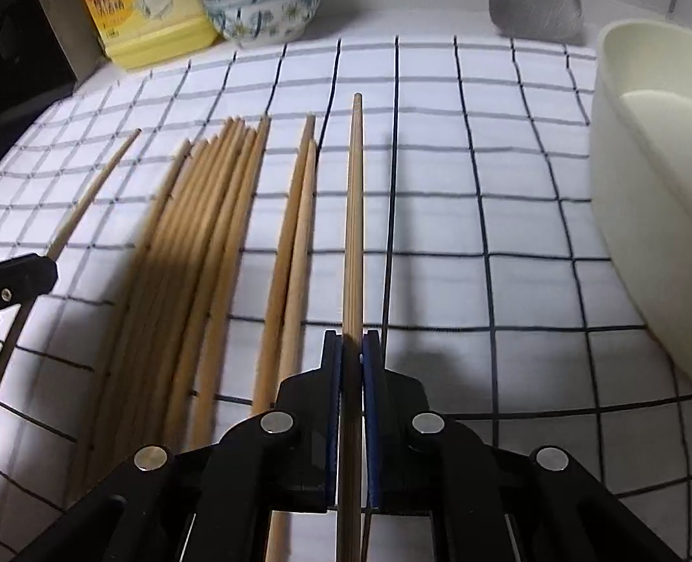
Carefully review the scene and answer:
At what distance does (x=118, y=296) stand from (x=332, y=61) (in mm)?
231

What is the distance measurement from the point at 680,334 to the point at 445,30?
1.111 ft

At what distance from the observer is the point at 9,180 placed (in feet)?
0.897

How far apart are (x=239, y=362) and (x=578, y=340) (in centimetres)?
15.1

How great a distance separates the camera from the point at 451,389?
0.153 metres

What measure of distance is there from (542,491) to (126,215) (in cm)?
25.8

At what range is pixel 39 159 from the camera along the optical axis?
0.288 metres

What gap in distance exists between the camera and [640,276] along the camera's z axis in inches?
5.53

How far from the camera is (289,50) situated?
0.291 metres

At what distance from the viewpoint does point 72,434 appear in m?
0.152

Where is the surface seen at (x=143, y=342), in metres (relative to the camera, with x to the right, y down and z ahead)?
(-0.099, 0.032, 0.176)

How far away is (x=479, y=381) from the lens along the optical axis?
153mm

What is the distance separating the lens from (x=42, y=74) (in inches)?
13.83

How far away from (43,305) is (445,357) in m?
0.234

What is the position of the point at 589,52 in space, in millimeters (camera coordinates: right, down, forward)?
(204, -186, 245)

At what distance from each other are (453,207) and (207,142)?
0.172 metres

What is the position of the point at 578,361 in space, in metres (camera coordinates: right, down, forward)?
(0.101, 0.037, 0.150)

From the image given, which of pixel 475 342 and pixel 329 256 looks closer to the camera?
pixel 475 342

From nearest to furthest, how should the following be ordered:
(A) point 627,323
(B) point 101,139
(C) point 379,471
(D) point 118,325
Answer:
(C) point 379,471
(A) point 627,323
(D) point 118,325
(B) point 101,139

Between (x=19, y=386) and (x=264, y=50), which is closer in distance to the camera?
(x=19, y=386)

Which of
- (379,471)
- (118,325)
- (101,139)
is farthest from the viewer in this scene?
(101,139)

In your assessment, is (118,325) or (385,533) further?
(118,325)

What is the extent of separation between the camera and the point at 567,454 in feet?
0.216
